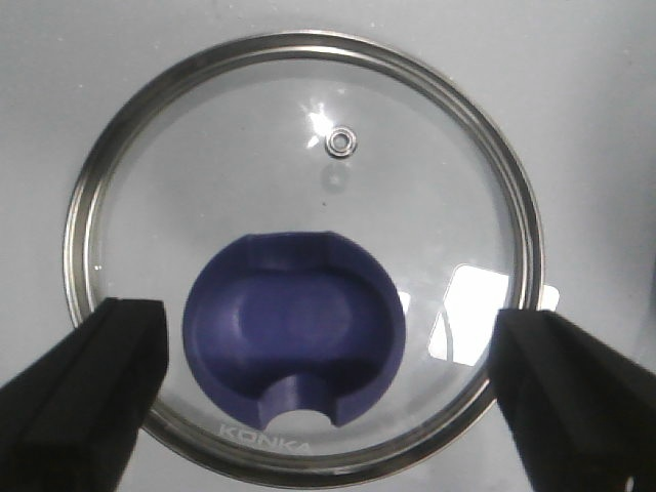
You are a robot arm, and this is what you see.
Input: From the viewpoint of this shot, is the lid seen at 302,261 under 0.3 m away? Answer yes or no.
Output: yes
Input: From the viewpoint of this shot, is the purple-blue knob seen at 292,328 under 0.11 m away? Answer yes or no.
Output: no
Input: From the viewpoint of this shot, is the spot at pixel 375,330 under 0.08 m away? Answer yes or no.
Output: no
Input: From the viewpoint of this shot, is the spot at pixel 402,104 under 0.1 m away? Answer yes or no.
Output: no
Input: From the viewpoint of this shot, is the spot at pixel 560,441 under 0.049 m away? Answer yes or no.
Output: no
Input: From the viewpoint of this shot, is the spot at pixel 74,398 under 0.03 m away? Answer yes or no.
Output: no
